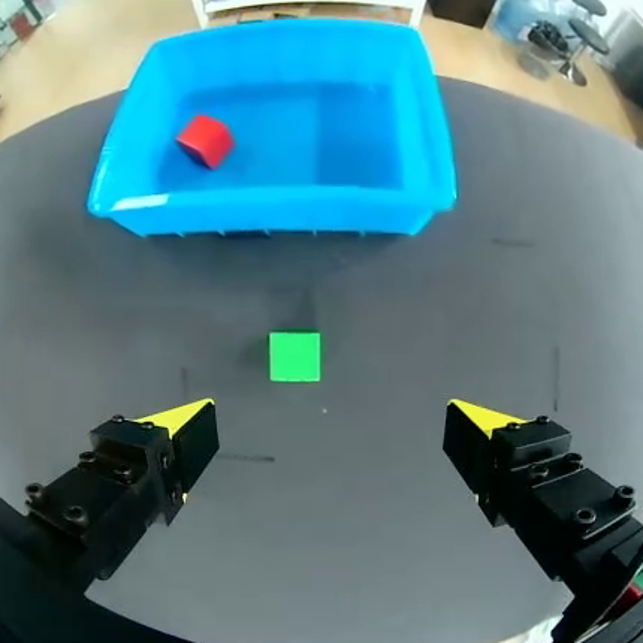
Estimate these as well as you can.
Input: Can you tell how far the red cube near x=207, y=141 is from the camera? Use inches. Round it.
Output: 8 in.
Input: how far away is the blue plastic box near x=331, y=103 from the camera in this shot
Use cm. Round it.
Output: 24 cm.
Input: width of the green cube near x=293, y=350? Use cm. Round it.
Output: 3 cm.
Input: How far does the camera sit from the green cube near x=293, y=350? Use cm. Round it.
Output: 19 cm.
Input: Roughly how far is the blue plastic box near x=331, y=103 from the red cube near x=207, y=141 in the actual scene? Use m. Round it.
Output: 0.11 m.
